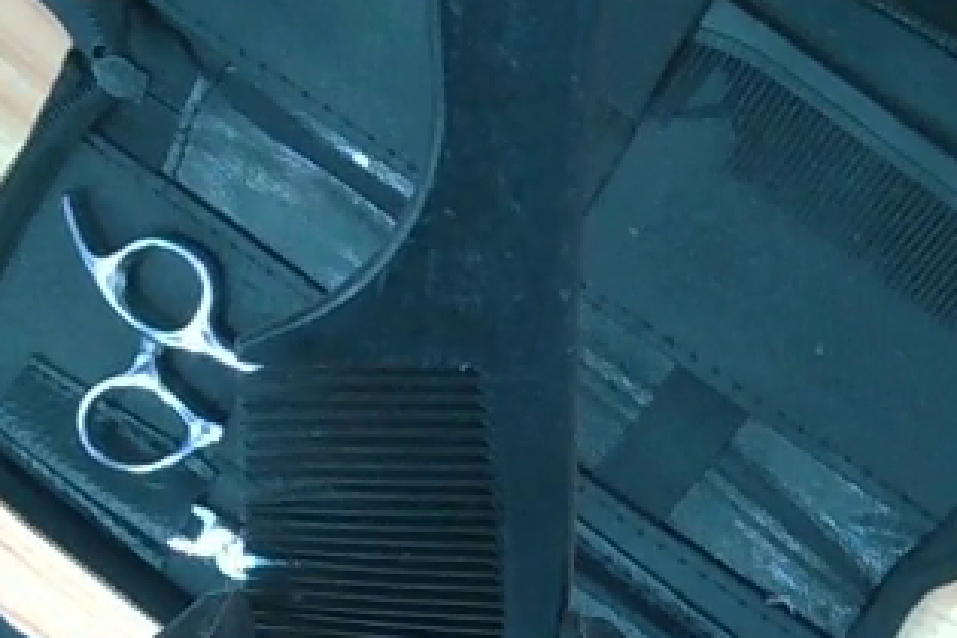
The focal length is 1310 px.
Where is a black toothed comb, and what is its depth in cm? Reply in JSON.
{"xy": [402, 423], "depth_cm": 13.9}
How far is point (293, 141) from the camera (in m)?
0.276
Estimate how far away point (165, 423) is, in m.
0.304
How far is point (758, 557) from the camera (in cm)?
27.4
